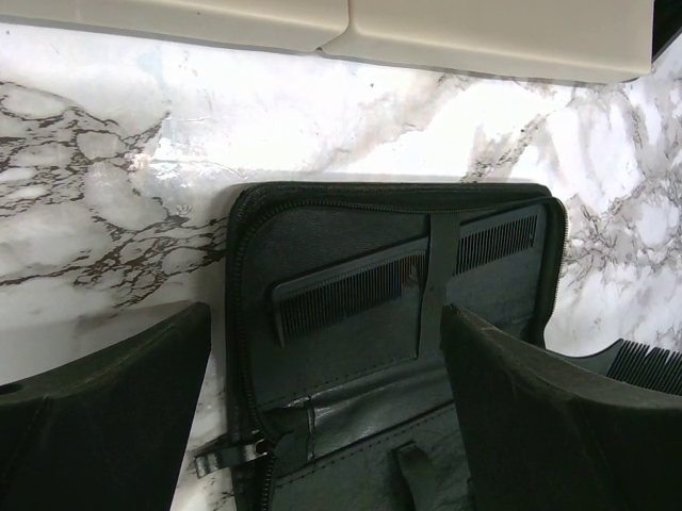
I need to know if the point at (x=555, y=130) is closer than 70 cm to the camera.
Yes
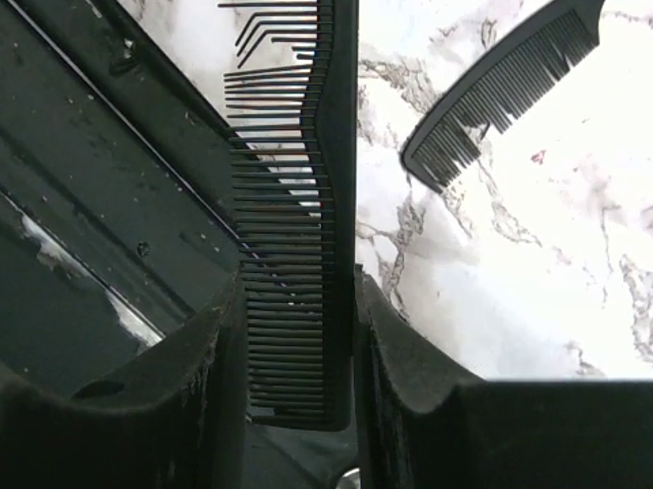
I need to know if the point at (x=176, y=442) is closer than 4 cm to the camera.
No
